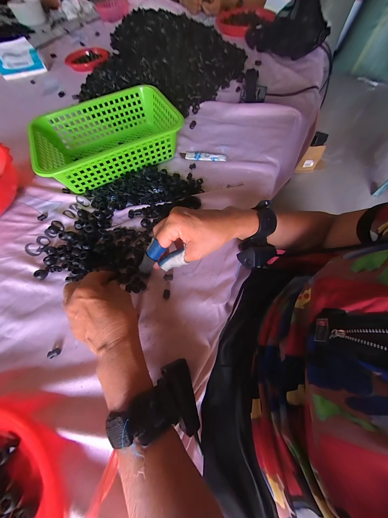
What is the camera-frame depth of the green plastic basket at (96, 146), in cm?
41.3
